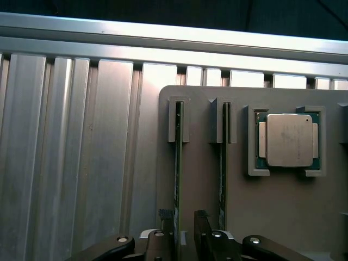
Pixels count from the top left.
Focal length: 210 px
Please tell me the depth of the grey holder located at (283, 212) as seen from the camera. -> Depth: 182mm.
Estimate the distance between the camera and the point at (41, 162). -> 189mm.
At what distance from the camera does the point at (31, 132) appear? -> It's roughly 190mm from the lens.
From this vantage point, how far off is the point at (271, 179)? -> It's 183mm away.
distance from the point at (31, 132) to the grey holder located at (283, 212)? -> Around 232mm.
